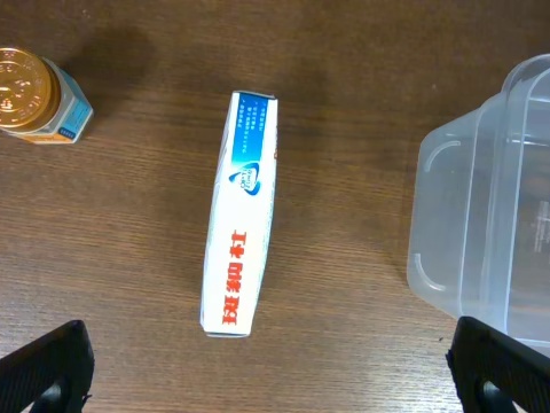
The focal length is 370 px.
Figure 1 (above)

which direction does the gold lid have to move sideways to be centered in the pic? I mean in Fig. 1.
right
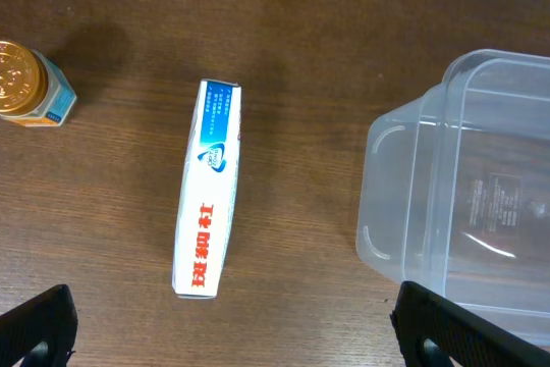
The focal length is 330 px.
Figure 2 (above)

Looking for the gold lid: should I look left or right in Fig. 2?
left
